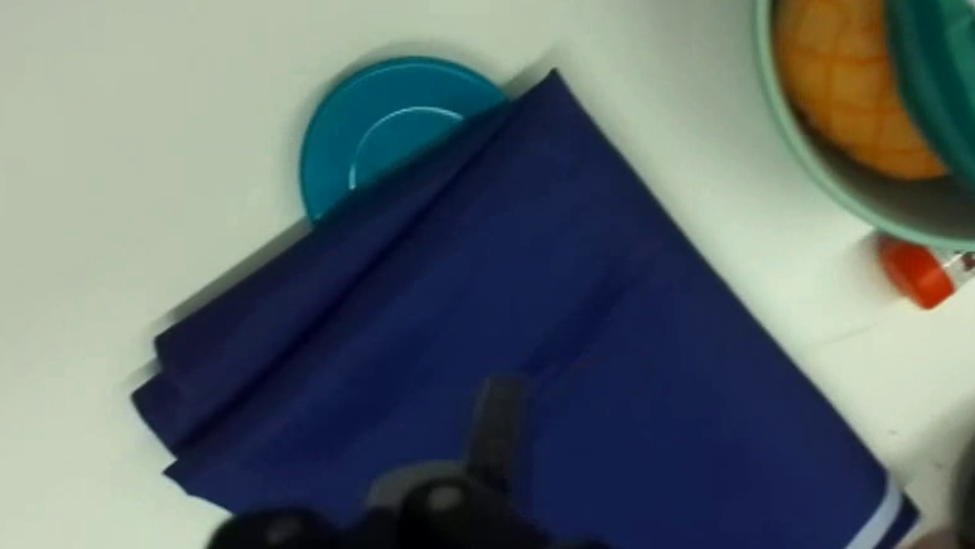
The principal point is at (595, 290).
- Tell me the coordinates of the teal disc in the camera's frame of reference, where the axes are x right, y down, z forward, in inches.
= [-3.4, -2.6, 15.1]
